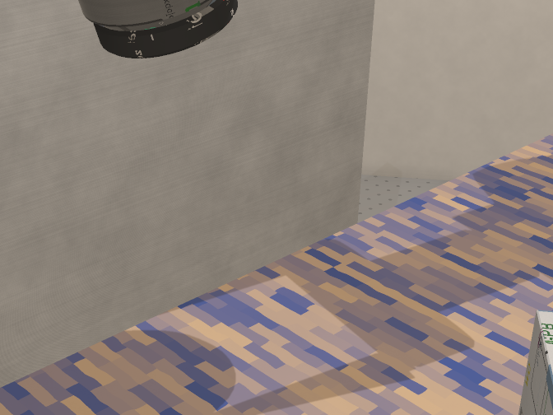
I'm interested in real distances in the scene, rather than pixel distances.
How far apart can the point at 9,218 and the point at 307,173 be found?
1.420ft

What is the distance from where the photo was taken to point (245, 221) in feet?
4.175

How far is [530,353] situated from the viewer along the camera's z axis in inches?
22.72

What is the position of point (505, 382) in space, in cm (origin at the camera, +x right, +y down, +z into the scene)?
(14.2, 10.9, 65.7)

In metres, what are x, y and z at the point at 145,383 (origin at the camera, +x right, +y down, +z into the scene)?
(-0.081, 0.108, 0.642)

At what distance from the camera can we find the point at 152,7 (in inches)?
18.79

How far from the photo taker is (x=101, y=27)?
504 millimetres

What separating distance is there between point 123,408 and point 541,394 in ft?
0.789

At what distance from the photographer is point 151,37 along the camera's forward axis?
1.606 feet

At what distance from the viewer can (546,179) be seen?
3.038 feet

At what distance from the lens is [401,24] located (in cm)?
280.9

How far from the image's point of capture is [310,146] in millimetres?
1311

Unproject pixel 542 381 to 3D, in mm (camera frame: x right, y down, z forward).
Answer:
(135, 88, 536)

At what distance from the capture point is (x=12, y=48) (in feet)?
3.129
